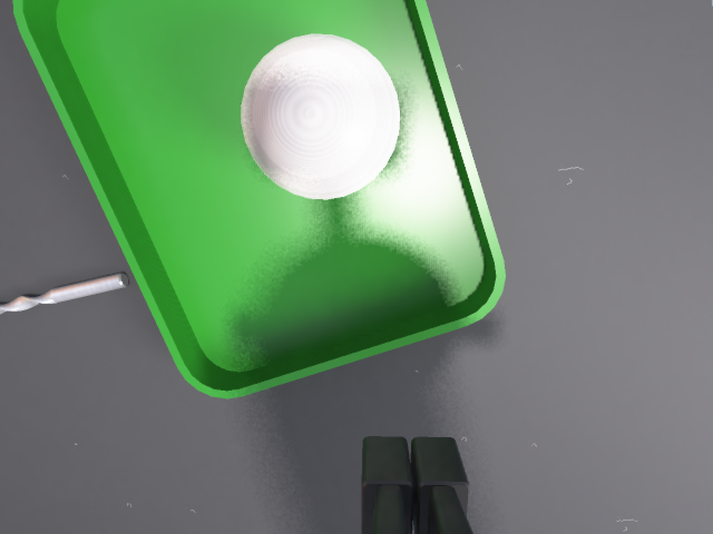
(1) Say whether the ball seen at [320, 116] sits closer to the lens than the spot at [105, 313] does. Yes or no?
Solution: yes
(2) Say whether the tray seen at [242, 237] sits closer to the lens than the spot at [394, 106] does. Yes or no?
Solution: no
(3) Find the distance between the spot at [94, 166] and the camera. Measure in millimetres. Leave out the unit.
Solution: 191
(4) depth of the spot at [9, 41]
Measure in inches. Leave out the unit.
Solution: 8.0
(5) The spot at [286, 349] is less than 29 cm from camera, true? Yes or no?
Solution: yes
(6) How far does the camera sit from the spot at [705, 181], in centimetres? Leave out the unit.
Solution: 20.1
